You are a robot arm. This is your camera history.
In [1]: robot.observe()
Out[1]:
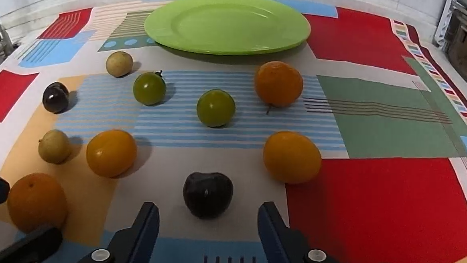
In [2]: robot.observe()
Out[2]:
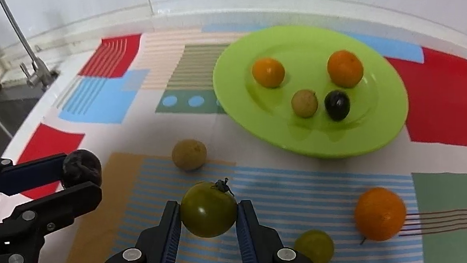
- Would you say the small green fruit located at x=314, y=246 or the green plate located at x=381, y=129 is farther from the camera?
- the green plate
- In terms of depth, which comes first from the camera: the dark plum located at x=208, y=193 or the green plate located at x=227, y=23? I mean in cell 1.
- the dark plum
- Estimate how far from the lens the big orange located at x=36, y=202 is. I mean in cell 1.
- approximately 0.114 m
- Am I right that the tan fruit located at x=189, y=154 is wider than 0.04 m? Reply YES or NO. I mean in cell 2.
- NO
